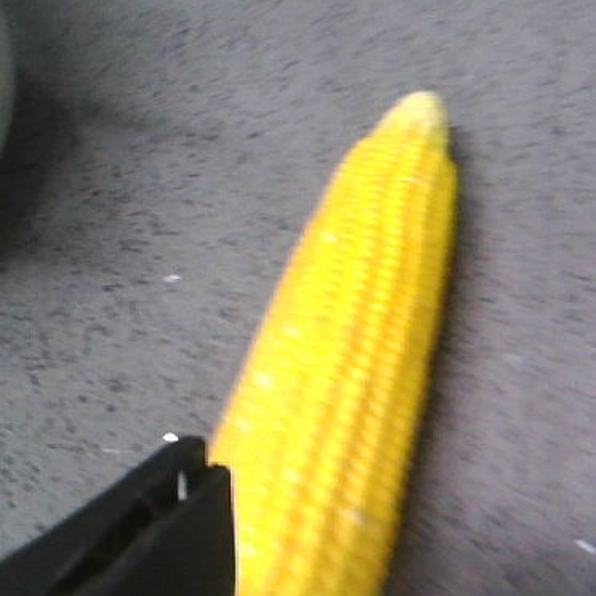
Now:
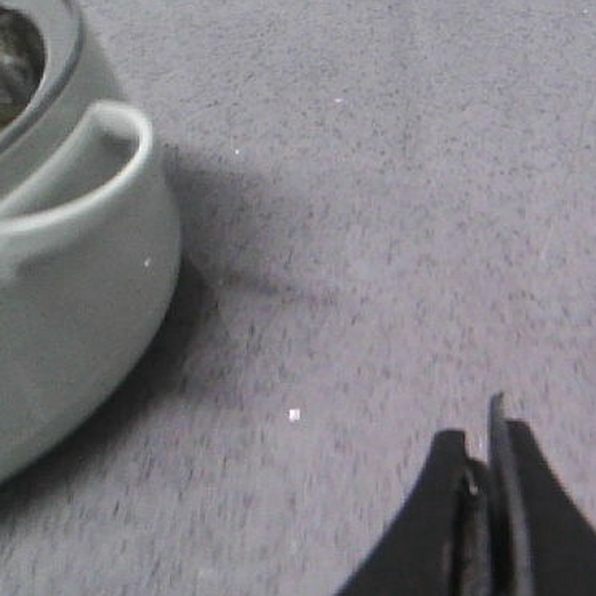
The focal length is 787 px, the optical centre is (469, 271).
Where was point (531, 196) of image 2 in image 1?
[455, 5]
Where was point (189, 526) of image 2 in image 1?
[47, 413]
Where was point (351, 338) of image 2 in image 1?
[240, 183]
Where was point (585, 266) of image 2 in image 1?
[519, 89]
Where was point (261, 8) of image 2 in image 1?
out of view
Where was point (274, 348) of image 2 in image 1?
[145, 197]
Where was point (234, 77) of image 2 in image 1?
out of view
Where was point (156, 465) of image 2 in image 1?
[2, 342]
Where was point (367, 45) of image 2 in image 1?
out of view
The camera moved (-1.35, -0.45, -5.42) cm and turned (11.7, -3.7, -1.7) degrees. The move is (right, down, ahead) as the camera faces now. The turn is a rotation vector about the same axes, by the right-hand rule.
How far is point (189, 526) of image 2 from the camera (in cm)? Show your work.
Match in image 1: (47, 413)
Lens distortion: small
Corrected for the turn = (47, 413) rotated by (-11.7, 3.7, 1.7) degrees = (82, 567)
Disparity in x = 82 - 189 = -107 px
Pixels from centre = 82 - 469 = -387 px
Depth = (focal length * move right - pixels from centre * move ahead) / disparity = (787 * (-1.35) - (-387) * (-5.42)) / (-107) = (-1062.45 - 2097.54) / (-107) = -3159.99 / (-107) = 29.5 cm
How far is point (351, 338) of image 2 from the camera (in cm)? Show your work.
Match in image 1: (240, 183)
Lens distortion: small
Corrected for the turn = (240, 183) rotated by (-11.7, 3.7, 1.7) degrees = (295, 339)
Disparity in x = 295 - 351 = -56 px
Pixels from centre = 295 - 469 = -174 px
Depth = (focal length * move right - pixels from centre * move ahead) / disparity = (787 * (-1.35) - (-174) * (-5.42)) / (-56) = (-1062.45 - 943.08) / (-56) = -2005.53 / (-56) = 35.8 cm
